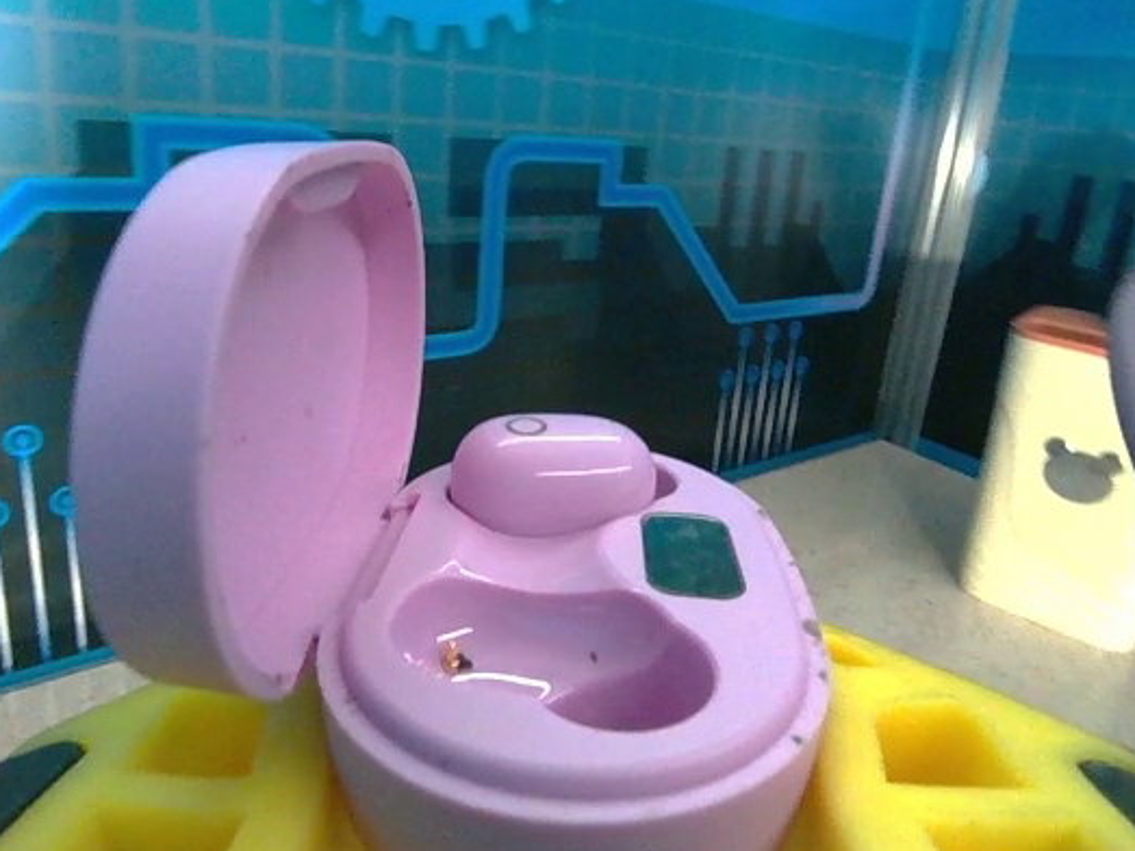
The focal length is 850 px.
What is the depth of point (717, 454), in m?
0.815
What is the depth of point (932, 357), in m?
0.929
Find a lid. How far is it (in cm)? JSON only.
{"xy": [209, 556], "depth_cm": 4.9}
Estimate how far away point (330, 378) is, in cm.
8.4
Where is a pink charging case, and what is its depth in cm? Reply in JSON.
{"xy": [556, 637], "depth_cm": 6.9}
